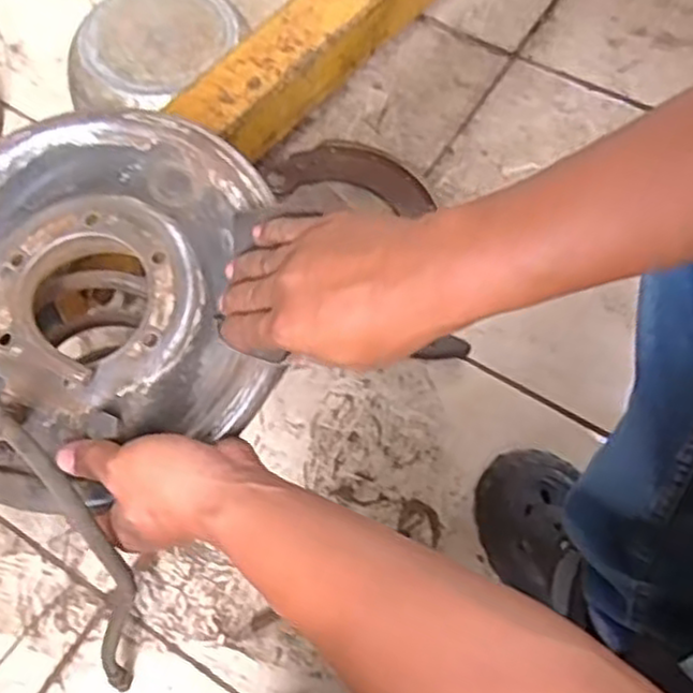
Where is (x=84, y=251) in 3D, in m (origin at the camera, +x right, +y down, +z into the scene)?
(-0.175, -0.063, 0.496)

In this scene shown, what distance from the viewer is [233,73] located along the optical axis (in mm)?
761

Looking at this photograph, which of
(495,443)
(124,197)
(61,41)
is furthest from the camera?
(61,41)

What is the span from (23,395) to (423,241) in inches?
10.41

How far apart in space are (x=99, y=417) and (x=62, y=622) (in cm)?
32.5

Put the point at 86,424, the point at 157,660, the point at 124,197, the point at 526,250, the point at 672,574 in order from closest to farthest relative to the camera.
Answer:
the point at 526,250, the point at 86,424, the point at 124,197, the point at 672,574, the point at 157,660

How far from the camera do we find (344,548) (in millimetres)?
343

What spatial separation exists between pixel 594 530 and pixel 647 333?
5.75 inches

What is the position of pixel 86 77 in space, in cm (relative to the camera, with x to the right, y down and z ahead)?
(-27.6, -28.2, 80.6)

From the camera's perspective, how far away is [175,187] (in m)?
0.524

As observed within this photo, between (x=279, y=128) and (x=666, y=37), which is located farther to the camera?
(x=666, y=37)

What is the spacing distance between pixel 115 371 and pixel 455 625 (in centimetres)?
26.6

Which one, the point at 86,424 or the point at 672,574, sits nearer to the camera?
the point at 86,424

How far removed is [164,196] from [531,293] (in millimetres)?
271

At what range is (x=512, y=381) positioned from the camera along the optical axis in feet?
2.660

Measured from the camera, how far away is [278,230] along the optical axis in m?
0.452

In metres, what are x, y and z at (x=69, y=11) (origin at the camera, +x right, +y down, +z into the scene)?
(-0.369, -0.441, 1.014)

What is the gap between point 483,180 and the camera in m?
0.940

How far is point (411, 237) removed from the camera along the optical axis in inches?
14.92

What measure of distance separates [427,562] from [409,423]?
458 mm

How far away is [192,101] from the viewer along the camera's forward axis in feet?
2.401

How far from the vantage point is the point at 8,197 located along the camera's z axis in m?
0.520

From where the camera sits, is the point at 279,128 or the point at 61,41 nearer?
the point at 279,128
